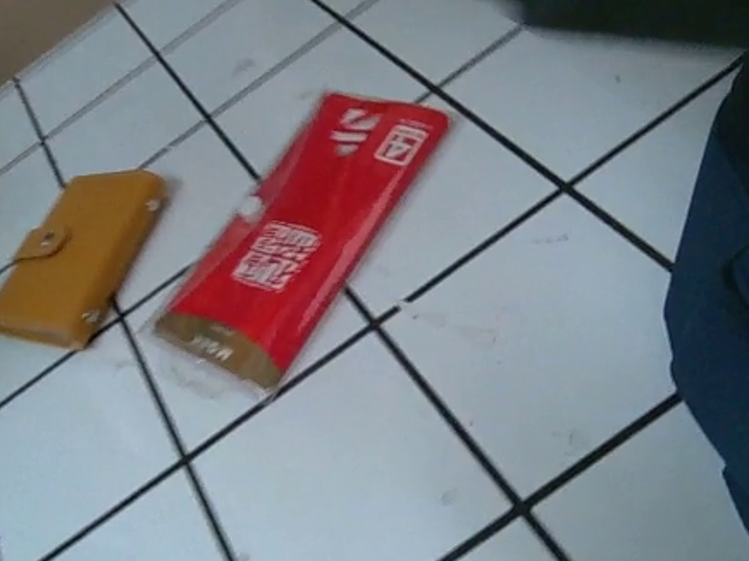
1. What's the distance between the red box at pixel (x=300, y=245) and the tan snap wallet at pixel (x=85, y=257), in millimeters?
123 millimeters.
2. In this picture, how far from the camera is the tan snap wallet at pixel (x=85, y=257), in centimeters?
36.2 centimeters.
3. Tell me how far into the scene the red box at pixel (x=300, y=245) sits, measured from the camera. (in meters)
0.319 meters.
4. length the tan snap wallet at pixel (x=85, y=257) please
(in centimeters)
10.9 centimeters.
